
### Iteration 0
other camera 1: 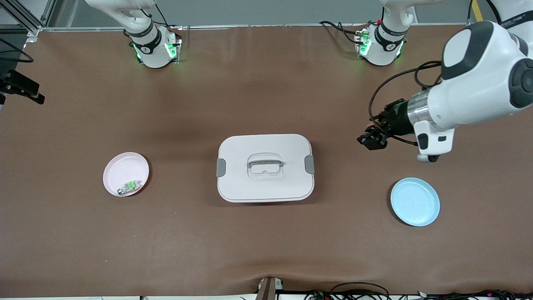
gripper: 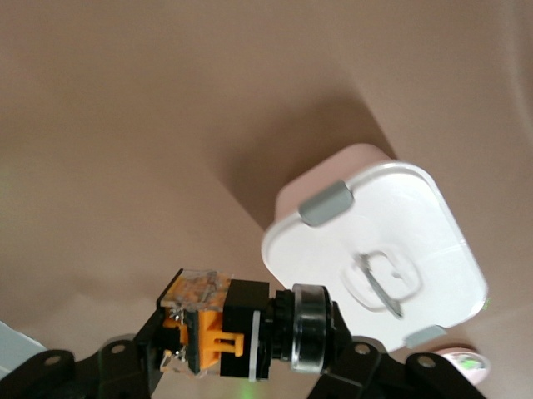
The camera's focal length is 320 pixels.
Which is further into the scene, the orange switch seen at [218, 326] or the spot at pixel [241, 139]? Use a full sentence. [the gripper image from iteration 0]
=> Comparing how far the orange switch seen at [218, 326] and the spot at pixel [241, 139] are from the camera, the farther is the spot at pixel [241, 139].

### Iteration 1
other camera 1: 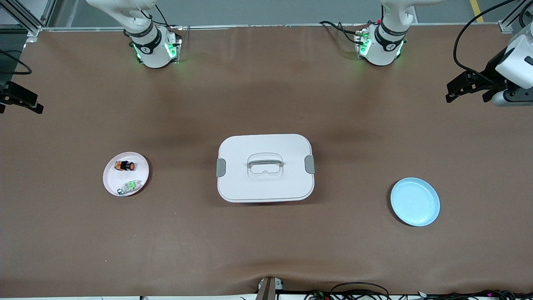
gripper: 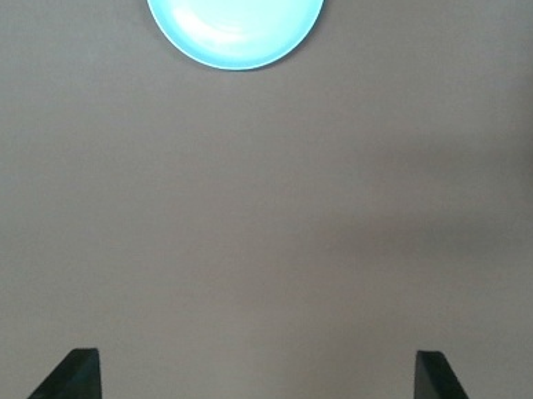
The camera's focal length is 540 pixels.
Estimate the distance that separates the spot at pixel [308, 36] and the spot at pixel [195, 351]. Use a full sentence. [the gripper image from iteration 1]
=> The actual distance between the spot at pixel [308, 36] and the spot at pixel [195, 351] is close to 38.4 cm.
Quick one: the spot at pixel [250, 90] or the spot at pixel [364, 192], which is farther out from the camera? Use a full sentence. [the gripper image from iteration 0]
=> Of the spot at pixel [364, 192] and the spot at pixel [250, 90], the one with the larger depth is the spot at pixel [250, 90].
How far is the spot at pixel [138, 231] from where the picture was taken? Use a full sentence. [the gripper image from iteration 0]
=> Looking through the camera, the spot at pixel [138, 231] is about 58.4 cm away.
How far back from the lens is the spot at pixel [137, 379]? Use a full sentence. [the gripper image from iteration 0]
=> The spot at pixel [137, 379] lies at roughly 8.8 cm from the camera.
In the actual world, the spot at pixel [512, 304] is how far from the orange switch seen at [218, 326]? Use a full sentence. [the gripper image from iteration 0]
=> As the crow flies, the spot at pixel [512, 304] to the orange switch seen at [218, 326] is 83.4 cm.
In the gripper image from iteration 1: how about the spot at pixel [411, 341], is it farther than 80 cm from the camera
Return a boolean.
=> False
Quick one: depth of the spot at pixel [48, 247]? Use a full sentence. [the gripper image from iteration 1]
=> From where the picture was taken, the spot at pixel [48, 247] is about 62.3 cm away.
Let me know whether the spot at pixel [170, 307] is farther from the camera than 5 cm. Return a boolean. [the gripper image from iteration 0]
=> True
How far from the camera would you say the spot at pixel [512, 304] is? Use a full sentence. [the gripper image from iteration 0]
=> The camera depth at the spot at pixel [512, 304] is 71.0 cm.
